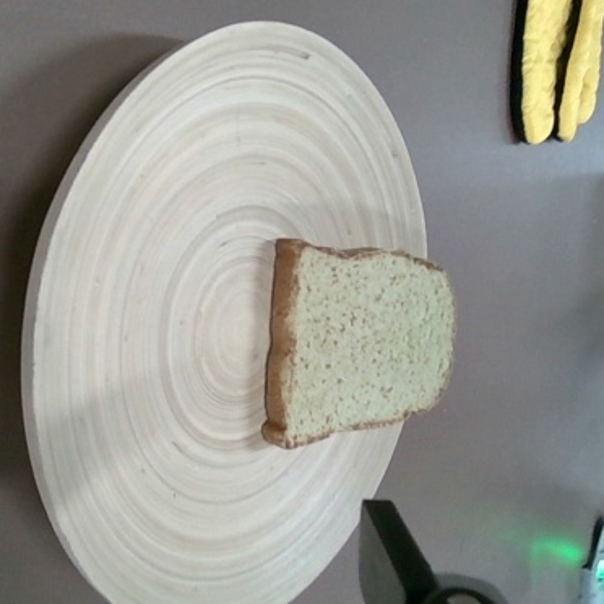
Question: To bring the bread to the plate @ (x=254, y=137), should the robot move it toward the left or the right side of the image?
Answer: left

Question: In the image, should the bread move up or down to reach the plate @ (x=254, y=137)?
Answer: up

